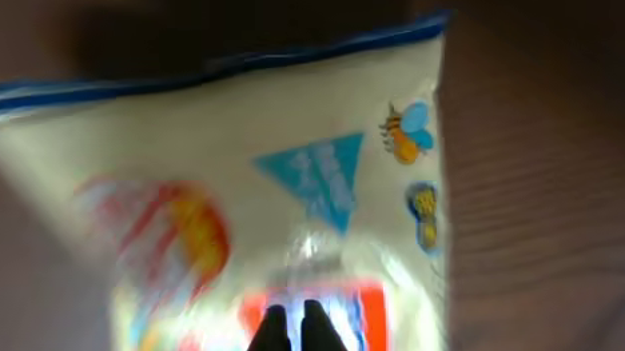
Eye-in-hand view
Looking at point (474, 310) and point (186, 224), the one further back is point (474, 310).
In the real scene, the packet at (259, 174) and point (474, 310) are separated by 11 centimeters, point to point.
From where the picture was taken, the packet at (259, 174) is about 16 centimeters away.
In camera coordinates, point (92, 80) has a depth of 15 centimeters.
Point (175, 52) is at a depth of 15 centimeters.
